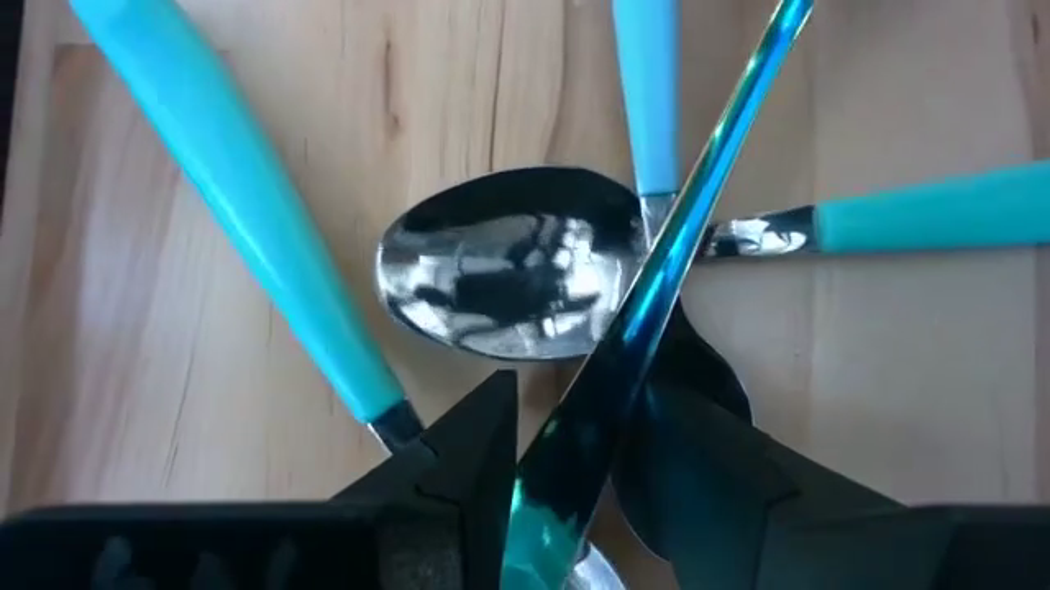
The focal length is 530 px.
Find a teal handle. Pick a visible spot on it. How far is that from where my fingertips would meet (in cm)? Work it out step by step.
Where the fingertips would meet: pixel (578, 393), depth: about 11.0 cm
Teal handle: pixel (158, 51), depth: about 9.4 cm
Ahead = object depth - fingertip depth = 9.4 - 11.0 = -1.6 cm
Right of the fingertips: about -7.6 cm
Down from the fingertips: about -6.4 cm
Total distance = sqrt(ahead^2 + right^2 + down^2) = sqrt((-1.6)^2 + (-7.6)^2 + (-6.4)^2) = 10.1 cm
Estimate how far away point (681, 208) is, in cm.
9.3
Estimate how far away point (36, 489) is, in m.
0.111
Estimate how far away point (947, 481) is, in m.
0.100
